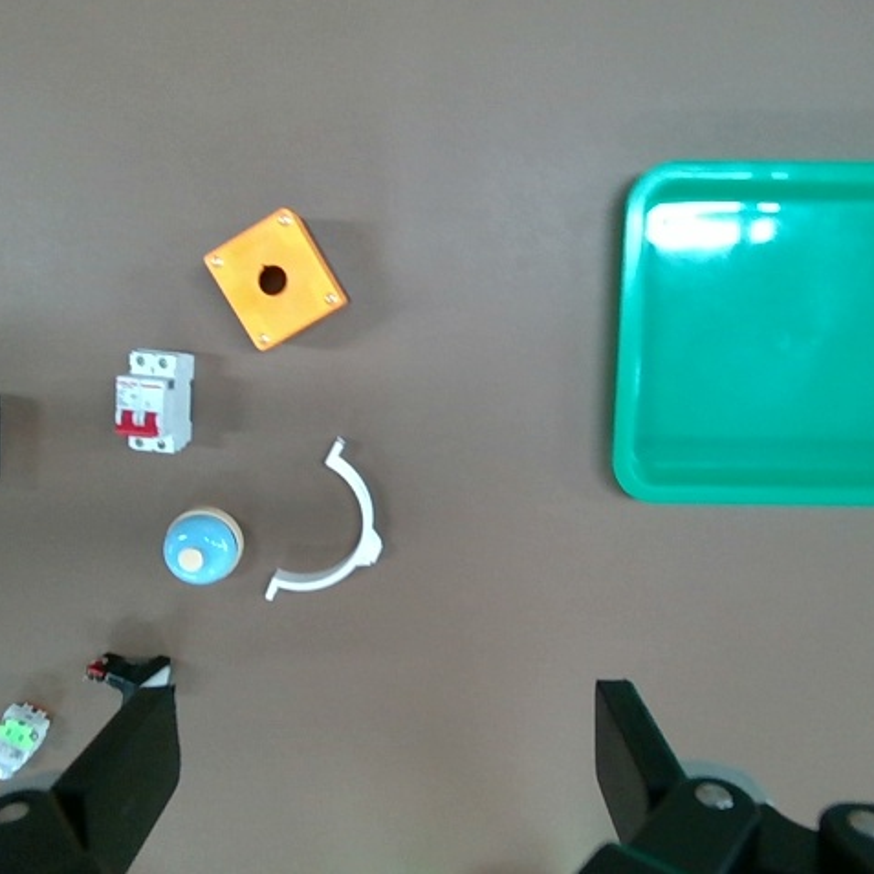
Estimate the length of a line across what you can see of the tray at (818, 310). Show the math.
Physical span ≈ 26.3 cm
Opposite edges: (813, 502), (816, 163)
Span in pixels = √((816 − 813)² + (502 − 163)²) = 339 px
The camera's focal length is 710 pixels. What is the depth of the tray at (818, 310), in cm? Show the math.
Distance from the camera = focal length × physical span / span in pixels = 710 × 26.3 / 339 = 55.1 cm
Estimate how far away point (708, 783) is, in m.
0.107
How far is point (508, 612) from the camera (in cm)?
62.6
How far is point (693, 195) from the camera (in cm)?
54.7
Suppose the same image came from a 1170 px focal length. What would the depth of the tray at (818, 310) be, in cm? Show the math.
Distance from the camera = focal length × physical span / span in pixels = 1170 × 26.3 / 339 = 90.8 cm
